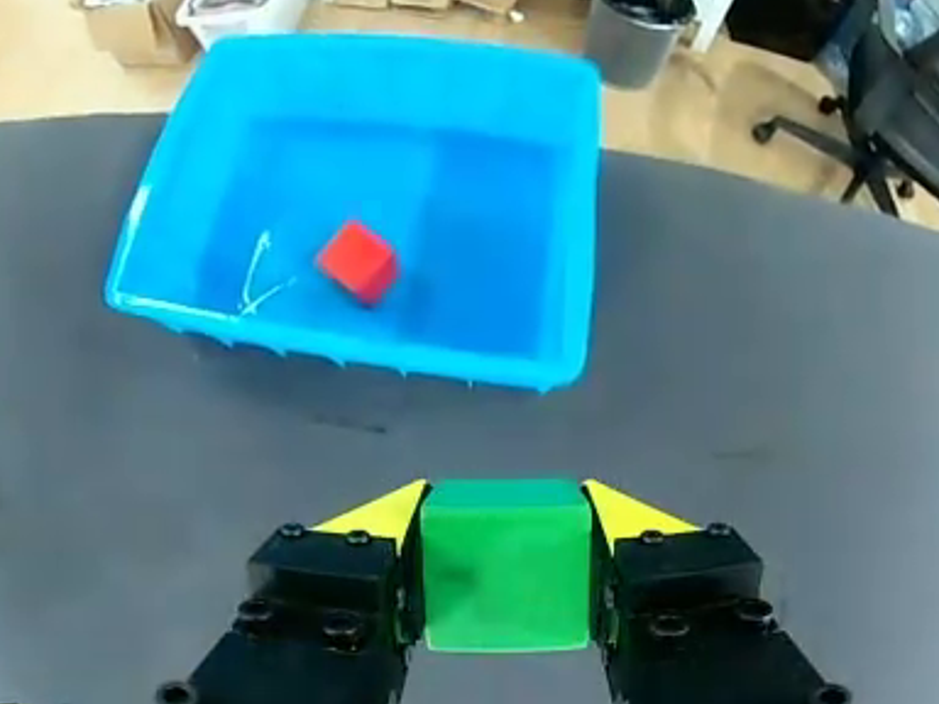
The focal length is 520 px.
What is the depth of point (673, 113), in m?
1.23
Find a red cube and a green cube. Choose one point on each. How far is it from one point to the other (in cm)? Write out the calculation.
Red cube: pixel (355, 260), depth: about 24.2 cm
Green cube: pixel (504, 583), depth: about 9.2 cm
Gap across the image: about 11.0 cm
Depth gap = 24.2 - 9.2 = 15.0 cm
Distance = sqrt(gap across the image^2 + depth gap^2) = sqrt(11.0^2 + 15.0^2) = 18.6 cm
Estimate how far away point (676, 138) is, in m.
1.21
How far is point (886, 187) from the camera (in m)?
1.08
